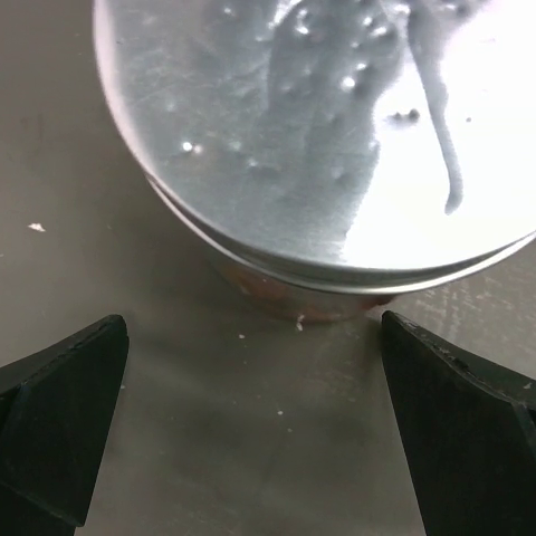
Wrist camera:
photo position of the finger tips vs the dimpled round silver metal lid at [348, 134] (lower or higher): lower
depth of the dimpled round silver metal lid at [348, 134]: 6.3 cm
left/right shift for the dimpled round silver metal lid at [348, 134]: right by 1.4 cm
